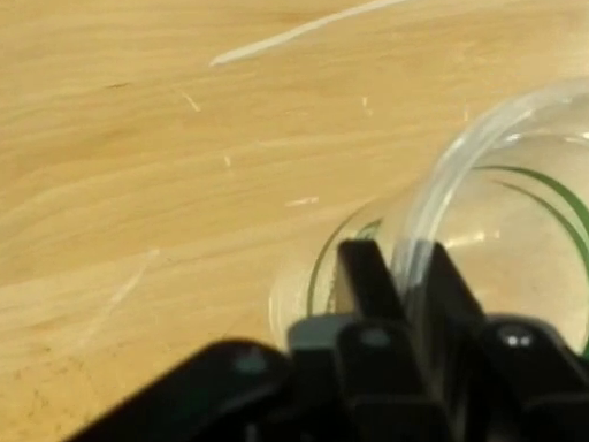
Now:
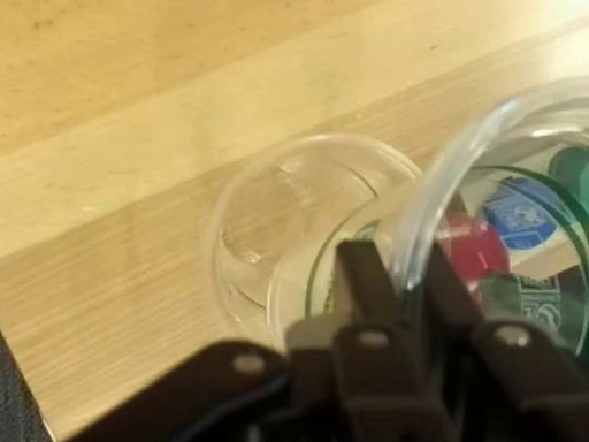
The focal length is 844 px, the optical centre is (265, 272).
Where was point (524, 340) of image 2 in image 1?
on the gripper
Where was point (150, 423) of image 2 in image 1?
on the gripper
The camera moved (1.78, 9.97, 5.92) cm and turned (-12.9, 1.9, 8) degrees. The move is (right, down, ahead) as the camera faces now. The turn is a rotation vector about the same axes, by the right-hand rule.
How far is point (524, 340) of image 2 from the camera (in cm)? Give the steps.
Match in image 1: it moves with the camera, so can't triangulate
Depth ~ 12.5 cm
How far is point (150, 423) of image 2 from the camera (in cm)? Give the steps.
Match in image 1: it moves with the camera, so can't triangulate
Depth ~ 10.3 cm
